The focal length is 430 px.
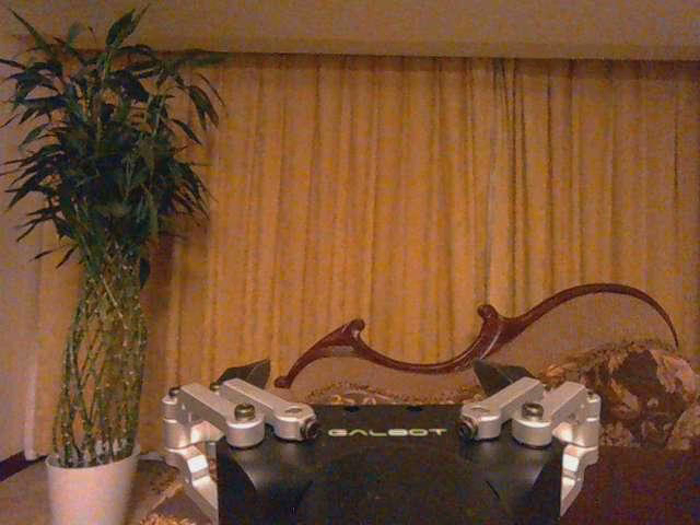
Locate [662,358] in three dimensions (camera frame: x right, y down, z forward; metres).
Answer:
(1.123, 0.327, 1.540)

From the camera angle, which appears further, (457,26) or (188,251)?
(188,251)

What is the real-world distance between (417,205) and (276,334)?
1064mm

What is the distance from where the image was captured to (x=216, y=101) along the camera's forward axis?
2440mm

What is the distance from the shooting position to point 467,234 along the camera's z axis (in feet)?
7.75

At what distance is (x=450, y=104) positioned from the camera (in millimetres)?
2407

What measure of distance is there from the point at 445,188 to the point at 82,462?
210.8cm

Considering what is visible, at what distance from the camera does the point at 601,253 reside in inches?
93.45

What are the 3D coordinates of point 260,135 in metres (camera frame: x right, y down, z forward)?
(-0.512, -0.750, 2.425)

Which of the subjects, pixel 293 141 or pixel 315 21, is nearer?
pixel 315 21

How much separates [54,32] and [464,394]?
2.62m

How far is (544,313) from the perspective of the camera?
1.84 m

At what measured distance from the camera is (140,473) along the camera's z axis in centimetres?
223.7

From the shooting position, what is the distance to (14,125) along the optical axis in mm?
2166

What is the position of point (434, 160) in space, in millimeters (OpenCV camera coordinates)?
(464, -600, 2397)

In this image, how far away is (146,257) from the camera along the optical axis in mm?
1912

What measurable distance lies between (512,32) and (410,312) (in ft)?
4.92

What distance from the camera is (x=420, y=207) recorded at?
2390 millimetres

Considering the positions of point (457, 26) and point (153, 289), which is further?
point (153, 289)

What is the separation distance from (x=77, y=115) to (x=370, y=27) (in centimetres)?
136.2

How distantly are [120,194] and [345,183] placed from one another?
3.749ft
